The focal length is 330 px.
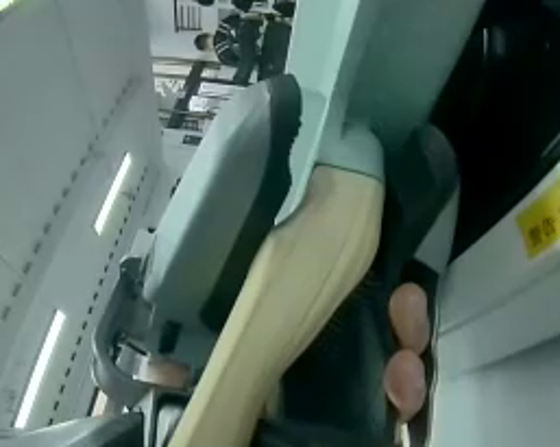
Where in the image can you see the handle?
(249,380)

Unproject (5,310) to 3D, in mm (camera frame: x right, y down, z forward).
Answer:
(-2326, 728, 2133)

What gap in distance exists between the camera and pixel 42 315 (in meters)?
2.631

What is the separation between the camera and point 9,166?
2032 millimetres

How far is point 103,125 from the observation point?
3663mm

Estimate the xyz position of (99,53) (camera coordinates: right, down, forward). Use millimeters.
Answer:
(-1913, -1981, 3156)

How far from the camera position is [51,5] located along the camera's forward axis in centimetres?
212.2

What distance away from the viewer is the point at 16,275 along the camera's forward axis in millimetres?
2262

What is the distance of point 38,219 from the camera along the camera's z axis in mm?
2538

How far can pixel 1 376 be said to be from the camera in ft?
6.181

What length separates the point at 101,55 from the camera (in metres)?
3.216

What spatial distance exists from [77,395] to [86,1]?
4.632 meters

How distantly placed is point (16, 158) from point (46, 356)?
1.780m

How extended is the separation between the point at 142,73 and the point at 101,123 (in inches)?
43.42
